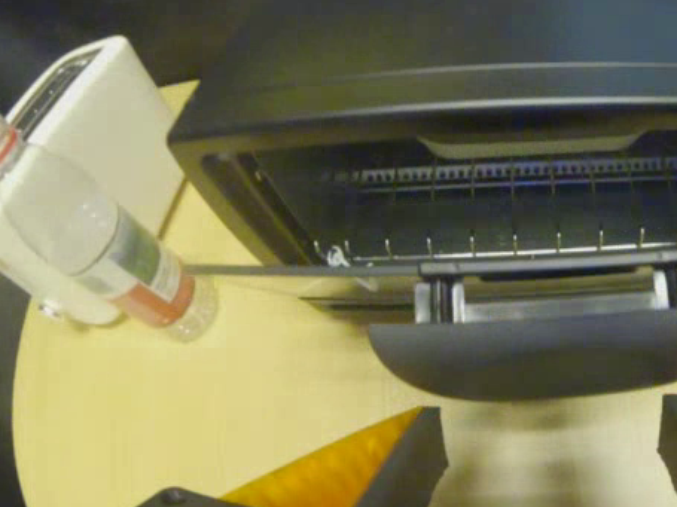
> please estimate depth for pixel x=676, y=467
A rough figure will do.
roughly 10 cm
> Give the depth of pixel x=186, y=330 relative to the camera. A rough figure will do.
roughly 34 cm
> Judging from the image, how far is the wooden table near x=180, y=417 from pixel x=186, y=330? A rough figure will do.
roughly 7 cm
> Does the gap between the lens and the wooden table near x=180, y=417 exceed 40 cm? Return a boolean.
false
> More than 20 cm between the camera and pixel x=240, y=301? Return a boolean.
true
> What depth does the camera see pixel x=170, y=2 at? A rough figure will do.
roughly 52 cm
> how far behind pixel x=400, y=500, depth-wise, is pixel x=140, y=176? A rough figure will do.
roughly 27 cm
